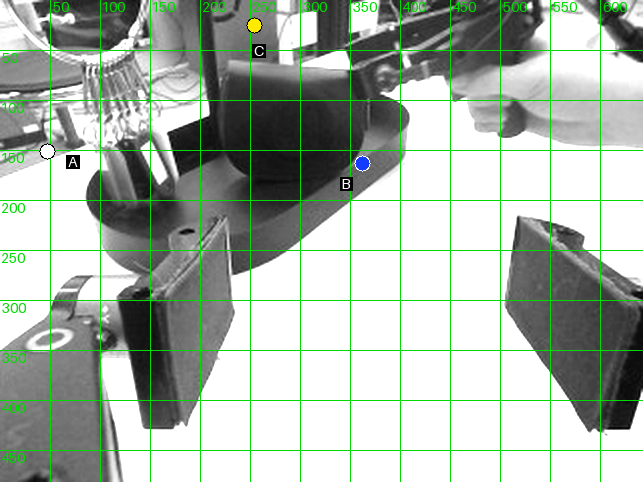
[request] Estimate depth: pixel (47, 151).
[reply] 1768 mm.
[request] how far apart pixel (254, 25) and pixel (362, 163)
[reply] 2449 mm.
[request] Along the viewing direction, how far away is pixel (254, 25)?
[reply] 2450 mm.
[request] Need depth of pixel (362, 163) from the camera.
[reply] 329 mm.
